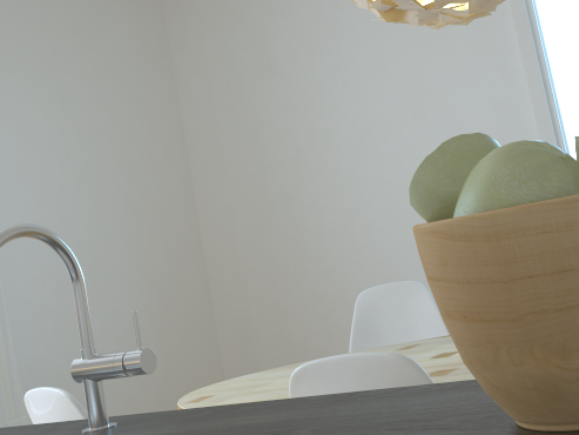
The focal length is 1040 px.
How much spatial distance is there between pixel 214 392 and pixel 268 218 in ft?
6.81

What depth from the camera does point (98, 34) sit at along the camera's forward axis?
16.3 ft

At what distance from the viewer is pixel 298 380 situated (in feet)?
6.14

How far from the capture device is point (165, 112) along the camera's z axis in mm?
5302

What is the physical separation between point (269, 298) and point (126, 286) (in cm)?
73

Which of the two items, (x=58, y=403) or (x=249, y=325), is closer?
(x=58, y=403)

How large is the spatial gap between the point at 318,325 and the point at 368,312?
1.17 m

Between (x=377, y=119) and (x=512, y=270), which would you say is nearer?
(x=512, y=270)

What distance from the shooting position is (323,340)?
5039 millimetres

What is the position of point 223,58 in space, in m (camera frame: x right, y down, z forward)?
(-0.34, -0.81, 5.24)

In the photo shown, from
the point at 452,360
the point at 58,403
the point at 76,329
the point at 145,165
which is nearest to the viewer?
the point at 58,403

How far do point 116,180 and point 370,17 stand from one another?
142 centimetres

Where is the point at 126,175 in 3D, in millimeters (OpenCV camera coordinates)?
(-776, -201, 4991)

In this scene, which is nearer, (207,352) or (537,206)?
(537,206)

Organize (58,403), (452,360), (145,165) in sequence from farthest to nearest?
1. (145,165)
2. (452,360)
3. (58,403)

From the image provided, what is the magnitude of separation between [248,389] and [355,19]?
90.2 inches

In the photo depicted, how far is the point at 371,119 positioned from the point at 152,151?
3.71ft

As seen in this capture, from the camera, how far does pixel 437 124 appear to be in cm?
463

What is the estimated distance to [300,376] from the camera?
187 cm

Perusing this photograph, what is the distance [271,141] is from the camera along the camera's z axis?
5.11m

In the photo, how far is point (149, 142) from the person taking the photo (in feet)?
17.0

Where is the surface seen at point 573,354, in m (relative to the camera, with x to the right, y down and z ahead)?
(0.17, 0.08, 0.63)

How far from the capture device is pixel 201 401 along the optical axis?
299 cm
